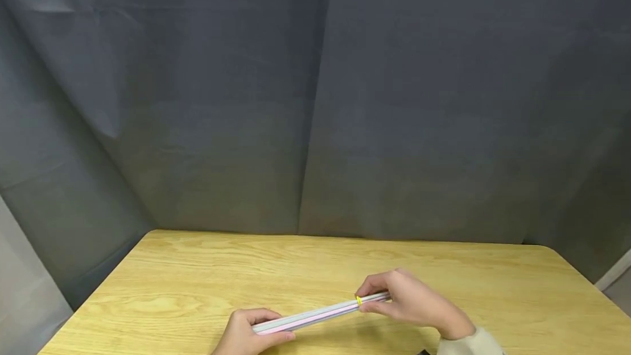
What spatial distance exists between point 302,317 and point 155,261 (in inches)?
15.65

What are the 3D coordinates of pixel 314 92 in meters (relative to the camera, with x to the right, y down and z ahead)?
(-0.003, -0.152, 0.457)

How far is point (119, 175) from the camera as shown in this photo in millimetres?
563

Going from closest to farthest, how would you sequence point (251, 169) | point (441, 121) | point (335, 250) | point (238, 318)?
point (238, 318), point (441, 121), point (251, 169), point (335, 250)

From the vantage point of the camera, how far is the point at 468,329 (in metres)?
0.328

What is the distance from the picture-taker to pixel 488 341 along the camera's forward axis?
1.042 feet

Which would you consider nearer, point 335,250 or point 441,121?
point 441,121

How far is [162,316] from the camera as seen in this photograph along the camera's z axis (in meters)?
0.477

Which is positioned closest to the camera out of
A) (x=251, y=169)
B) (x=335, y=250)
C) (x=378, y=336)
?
(x=378, y=336)

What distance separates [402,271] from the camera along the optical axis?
389 millimetres

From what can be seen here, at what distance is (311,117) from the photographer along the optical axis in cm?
48.6

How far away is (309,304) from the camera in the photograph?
50.4 cm

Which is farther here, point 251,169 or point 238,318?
point 251,169

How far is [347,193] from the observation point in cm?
58.9

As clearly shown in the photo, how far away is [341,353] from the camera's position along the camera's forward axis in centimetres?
42.3

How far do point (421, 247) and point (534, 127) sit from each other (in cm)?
34.2

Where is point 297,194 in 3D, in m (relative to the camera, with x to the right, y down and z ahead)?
(-0.039, 0.042, 0.606)

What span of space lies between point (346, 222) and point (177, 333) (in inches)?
15.86

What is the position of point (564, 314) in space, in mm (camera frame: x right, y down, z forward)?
(439, 269, 506)

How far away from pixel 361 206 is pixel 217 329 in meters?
0.378

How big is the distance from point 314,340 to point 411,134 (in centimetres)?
41.9

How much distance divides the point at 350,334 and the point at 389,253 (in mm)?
235

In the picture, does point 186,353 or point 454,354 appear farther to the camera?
point 186,353
